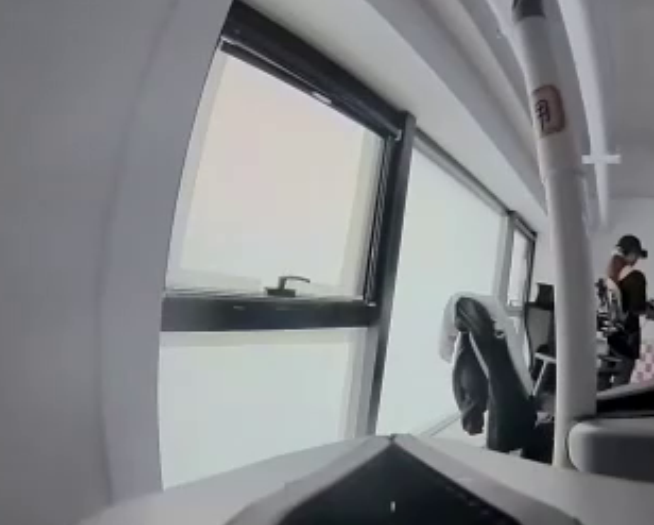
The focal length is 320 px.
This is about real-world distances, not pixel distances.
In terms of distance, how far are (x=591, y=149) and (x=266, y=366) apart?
6.908ft

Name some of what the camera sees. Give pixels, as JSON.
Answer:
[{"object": "handle", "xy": [559, 215]}]

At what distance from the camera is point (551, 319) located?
1.80 metres

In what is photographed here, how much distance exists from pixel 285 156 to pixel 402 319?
97.0 centimetres

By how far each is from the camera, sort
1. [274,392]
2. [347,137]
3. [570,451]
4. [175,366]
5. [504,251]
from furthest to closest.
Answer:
[504,251], [347,137], [274,392], [175,366], [570,451]

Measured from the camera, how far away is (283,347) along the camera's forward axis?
109.3 centimetres

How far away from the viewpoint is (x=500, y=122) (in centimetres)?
143.9

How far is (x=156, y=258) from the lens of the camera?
496mm

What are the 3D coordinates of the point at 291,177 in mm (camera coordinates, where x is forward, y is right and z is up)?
(1085, -122, 288)

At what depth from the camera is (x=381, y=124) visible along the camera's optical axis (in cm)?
123.5

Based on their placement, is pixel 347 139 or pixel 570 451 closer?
pixel 570 451

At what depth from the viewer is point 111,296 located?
45.5cm

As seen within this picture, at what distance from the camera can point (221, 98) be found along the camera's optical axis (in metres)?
0.89

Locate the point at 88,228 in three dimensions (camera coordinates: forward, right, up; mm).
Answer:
(436, -356, 51)

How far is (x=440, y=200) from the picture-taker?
175.0 centimetres

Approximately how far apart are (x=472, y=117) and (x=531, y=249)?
7.768 feet

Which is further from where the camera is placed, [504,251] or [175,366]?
[504,251]

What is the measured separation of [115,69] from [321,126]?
803mm
